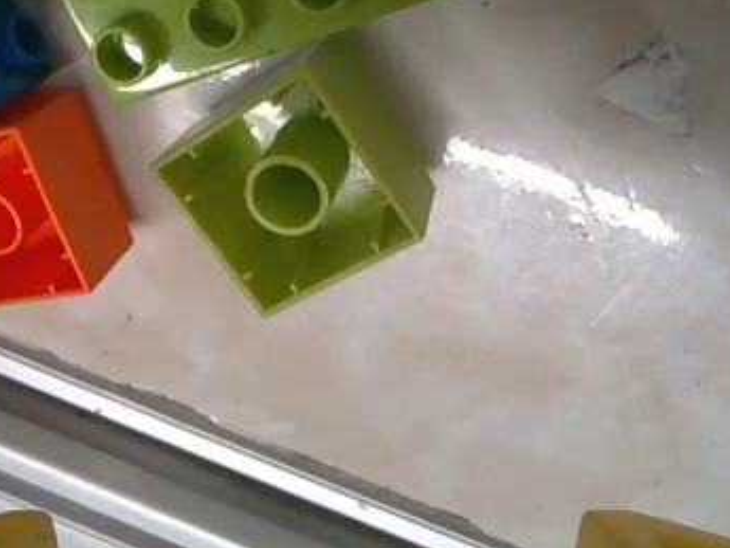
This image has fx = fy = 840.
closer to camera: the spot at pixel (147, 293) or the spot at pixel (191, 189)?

The spot at pixel (191, 189)

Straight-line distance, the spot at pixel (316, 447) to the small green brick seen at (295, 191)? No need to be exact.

71 millimetres

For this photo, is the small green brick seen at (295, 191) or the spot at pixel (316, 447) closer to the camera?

The small green brick seen at (295, 191)

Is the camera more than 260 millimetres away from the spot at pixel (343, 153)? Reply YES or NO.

NO

